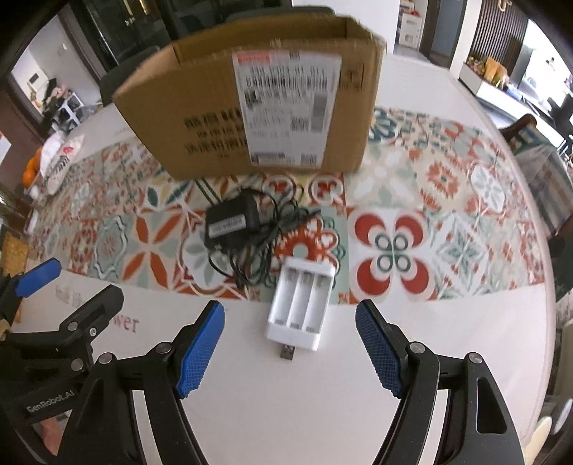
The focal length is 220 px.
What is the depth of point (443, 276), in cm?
18.7
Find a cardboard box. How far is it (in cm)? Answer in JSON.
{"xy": [182, 104], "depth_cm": 14.1}
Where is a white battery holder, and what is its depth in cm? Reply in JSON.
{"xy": [301, 297], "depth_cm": 19.1}
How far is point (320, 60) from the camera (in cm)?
10.8
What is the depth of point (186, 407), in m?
0.167
